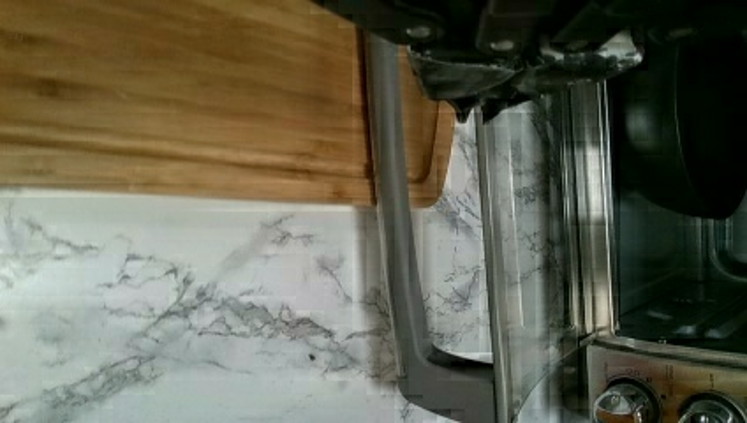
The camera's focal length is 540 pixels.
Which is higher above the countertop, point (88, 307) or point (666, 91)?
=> point (666, 91)
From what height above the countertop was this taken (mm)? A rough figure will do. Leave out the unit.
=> 250
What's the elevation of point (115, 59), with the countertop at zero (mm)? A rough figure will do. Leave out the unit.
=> 19
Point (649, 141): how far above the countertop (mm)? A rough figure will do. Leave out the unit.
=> 78
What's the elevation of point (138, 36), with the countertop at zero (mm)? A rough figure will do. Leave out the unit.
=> 19
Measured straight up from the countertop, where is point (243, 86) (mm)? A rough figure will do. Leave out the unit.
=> 19
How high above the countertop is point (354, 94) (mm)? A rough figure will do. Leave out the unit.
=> 19
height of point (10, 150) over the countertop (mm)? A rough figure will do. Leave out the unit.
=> 18
